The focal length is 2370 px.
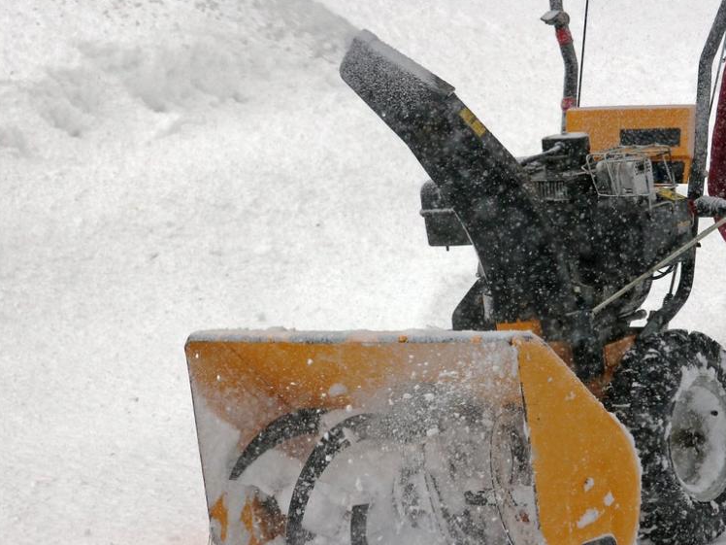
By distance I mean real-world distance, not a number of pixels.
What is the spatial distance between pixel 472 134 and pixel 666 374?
0.75 metres

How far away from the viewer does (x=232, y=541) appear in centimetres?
574

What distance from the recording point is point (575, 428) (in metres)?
4.83

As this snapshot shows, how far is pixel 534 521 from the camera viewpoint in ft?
16.8

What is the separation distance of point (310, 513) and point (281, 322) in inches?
179

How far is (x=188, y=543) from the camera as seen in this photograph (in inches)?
238

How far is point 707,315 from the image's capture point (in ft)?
33.9

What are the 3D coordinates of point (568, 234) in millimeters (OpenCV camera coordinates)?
(489, -90, 5653)

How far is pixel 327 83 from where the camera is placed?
1432cm

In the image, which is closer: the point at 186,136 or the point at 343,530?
the point at 343,530

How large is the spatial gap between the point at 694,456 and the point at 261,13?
32.4ft

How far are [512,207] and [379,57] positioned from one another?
471mm

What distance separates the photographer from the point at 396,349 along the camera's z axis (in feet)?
16.6

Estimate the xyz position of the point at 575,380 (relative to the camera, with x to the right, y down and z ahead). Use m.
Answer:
(0.43, 0.22, 4.84)

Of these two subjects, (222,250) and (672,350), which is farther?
(222,250)

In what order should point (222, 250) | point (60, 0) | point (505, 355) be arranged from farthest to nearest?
point (60, 0), point (222, 250), point (505, 355)

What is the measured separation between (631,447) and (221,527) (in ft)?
3.68

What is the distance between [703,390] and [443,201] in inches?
31.1

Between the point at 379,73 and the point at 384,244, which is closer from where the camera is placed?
the point at 379,73

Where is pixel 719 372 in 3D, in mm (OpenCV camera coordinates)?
(883, 247, 5863)

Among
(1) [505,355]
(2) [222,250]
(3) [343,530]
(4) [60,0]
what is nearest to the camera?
(1) [505,355]

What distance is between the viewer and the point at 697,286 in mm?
11216

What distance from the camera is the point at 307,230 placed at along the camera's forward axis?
11656mm
